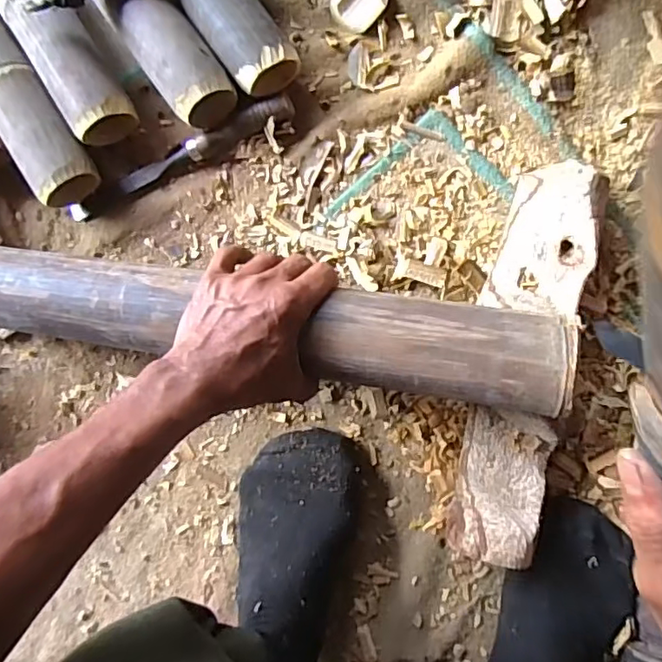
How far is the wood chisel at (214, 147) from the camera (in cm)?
55.0
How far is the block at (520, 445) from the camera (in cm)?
48.8
